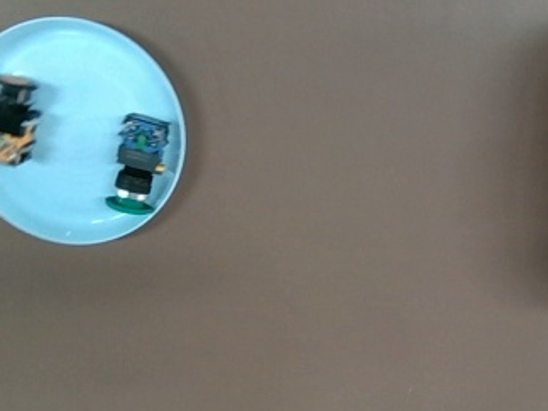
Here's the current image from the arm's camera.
From the lens, the surface at column 542, row 190 is about 558 mm away.
The distance between the lens and the green-capped switch at column 139, row 159 is 534 mm.
In this image, the depth of the surface at column 276, row 92 is roughly 544 mm.
From the lens, the plate at column 71, row 70 is about 545 mm away.
The orange switch at column 12, row 122 is at a depth of 531 mm.
The actual distance between the green-capped switch at column 139, row 159 and the surface at column 450, row 176 is close to 261 mm.
The distance from the plate at column 71, row 70 to the orange switch at column 12, row 122 is 63 mm.
